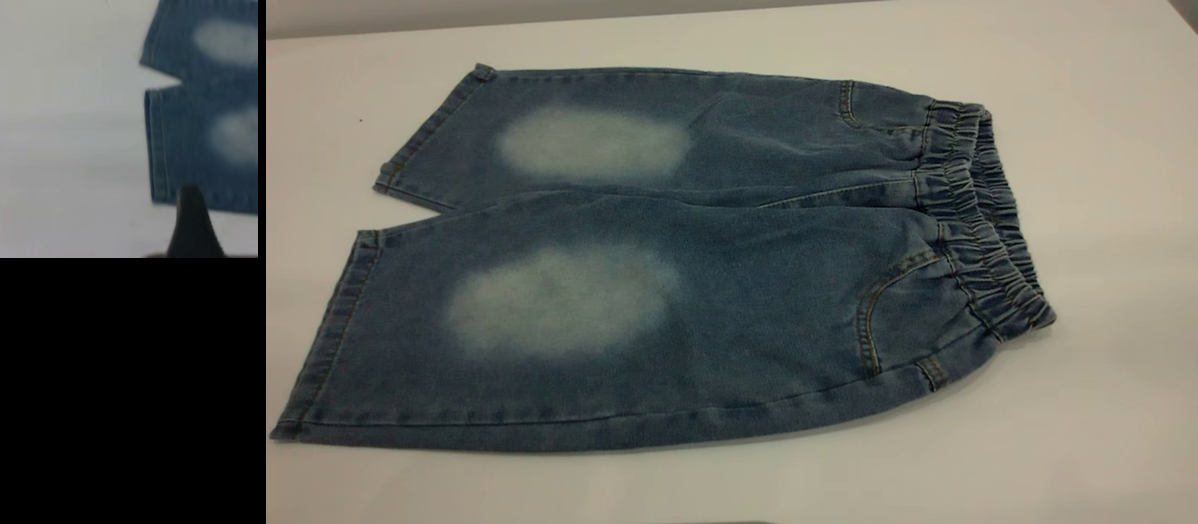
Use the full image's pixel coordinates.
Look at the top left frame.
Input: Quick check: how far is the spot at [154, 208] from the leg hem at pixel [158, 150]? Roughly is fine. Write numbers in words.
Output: seventy-four millimetres
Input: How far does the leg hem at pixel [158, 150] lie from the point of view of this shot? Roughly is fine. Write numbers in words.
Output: four hundred twenty-eight millimetres
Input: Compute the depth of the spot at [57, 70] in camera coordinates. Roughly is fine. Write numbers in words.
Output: four hundred sixty-six millimetres
